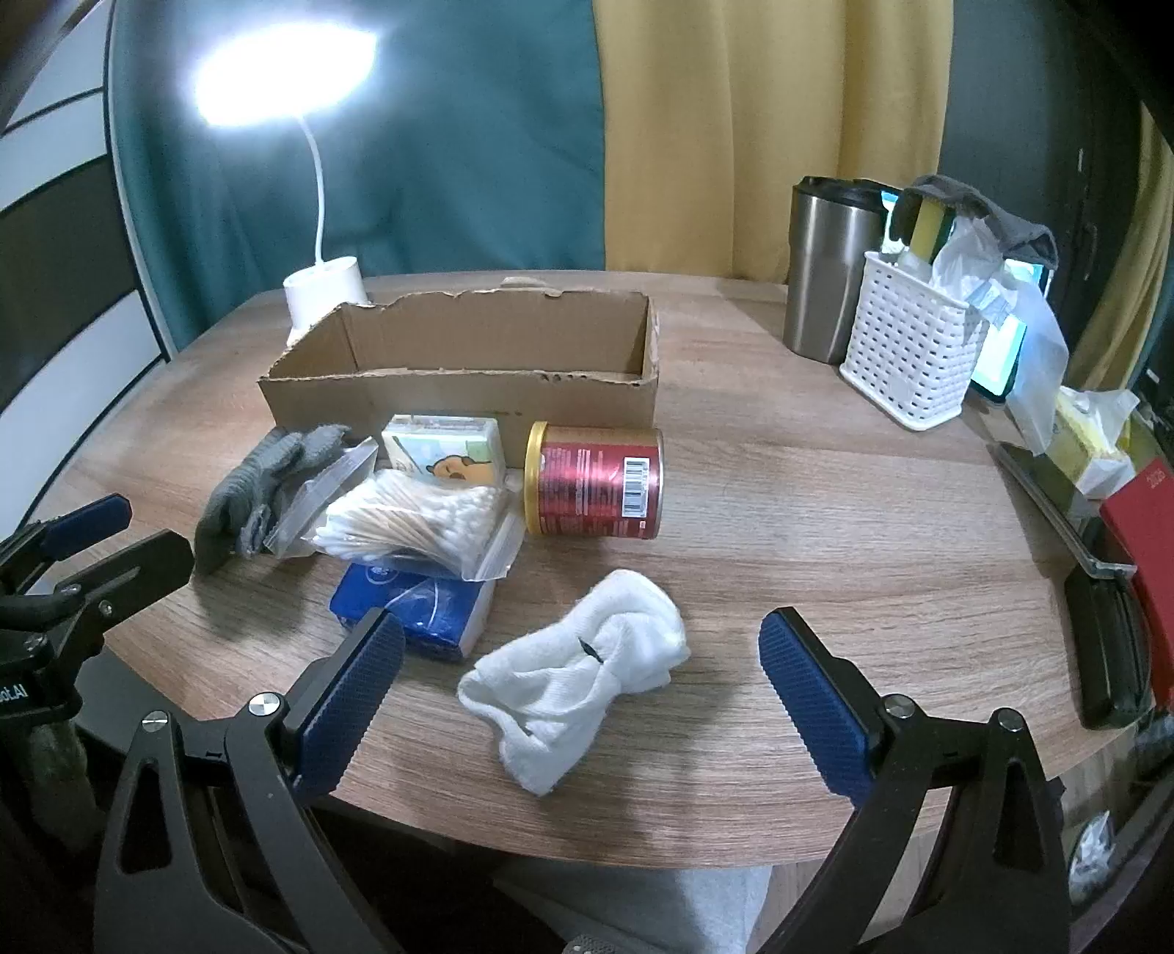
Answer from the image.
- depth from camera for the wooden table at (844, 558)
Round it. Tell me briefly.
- Approximately 21 cm.
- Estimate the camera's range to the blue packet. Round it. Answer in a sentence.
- The blue packet sits about 18 cm away.
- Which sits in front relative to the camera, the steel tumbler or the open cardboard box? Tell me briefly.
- The open cardboard box, I think.
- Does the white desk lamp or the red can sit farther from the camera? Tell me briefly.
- Looks like the white desk lamp.
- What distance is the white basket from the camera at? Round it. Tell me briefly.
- 26 cm from the camera.
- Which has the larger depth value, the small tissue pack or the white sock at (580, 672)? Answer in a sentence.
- The small tissue pack is more distant.
